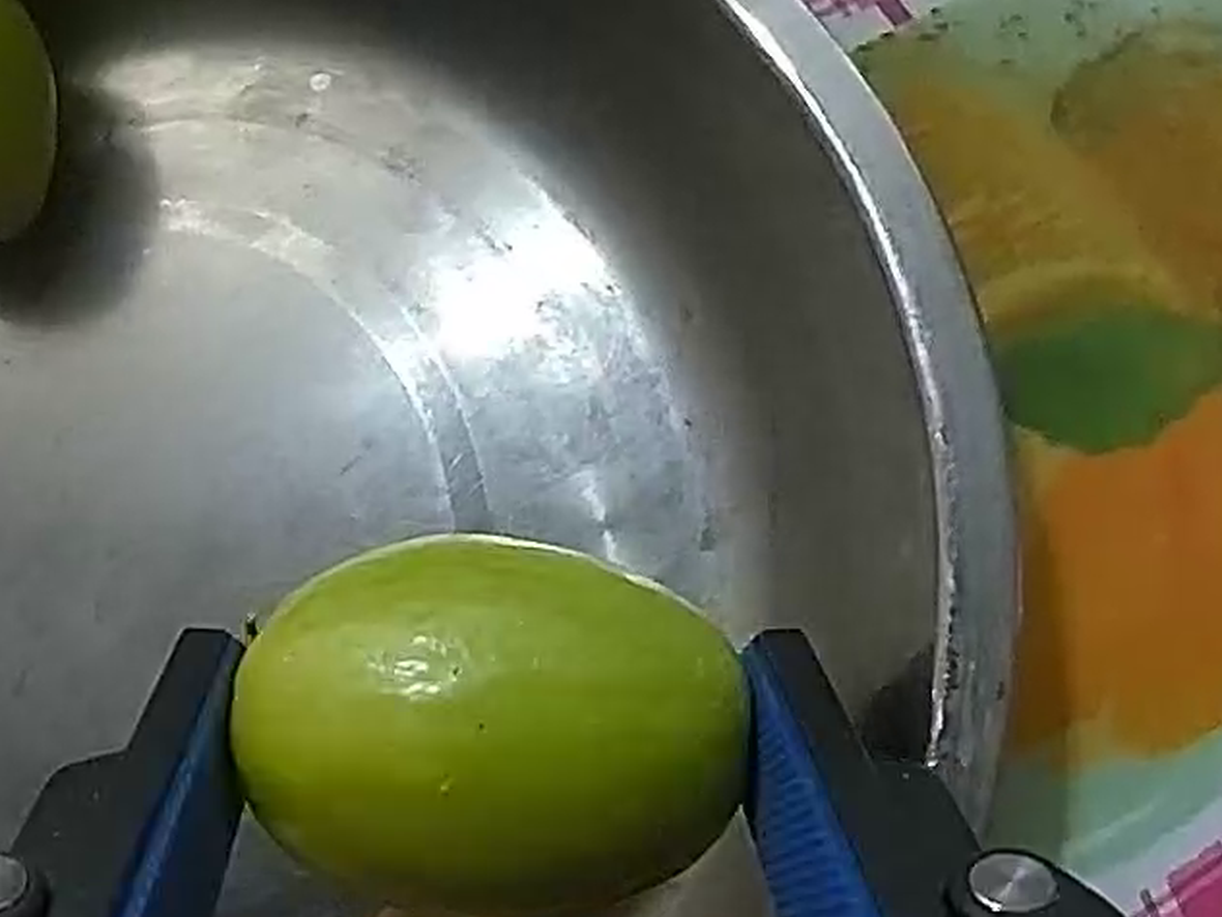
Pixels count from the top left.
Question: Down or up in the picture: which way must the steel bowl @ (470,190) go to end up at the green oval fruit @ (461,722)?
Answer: Down.

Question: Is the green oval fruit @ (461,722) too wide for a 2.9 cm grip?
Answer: Yes.

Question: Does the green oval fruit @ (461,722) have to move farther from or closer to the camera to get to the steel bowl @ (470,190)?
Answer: Farther.

